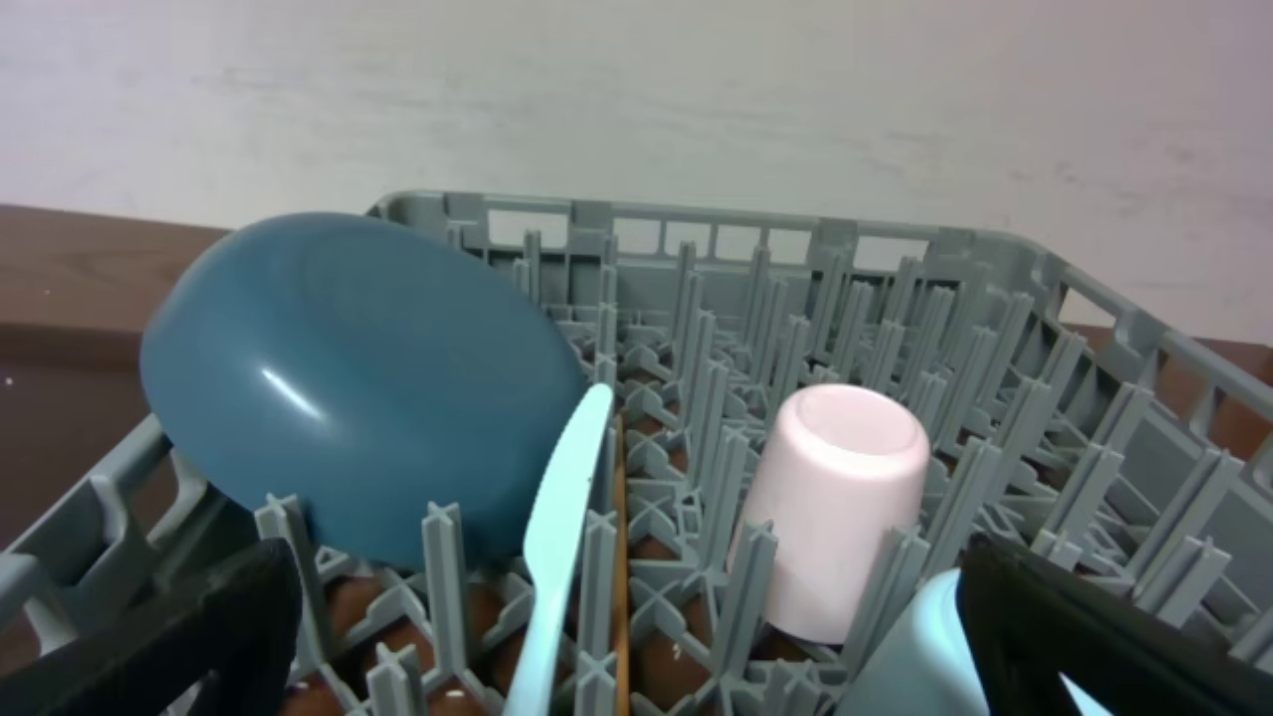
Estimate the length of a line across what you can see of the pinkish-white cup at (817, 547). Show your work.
Actual size ≈ 10.3 cm
Edge pixels: (787, 631), (874, 392)
Apparent size = √((874 − 787)² + (631 − 392)²) = 254 px
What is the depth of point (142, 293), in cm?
50.8
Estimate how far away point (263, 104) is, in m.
0.574
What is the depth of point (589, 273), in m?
0.501
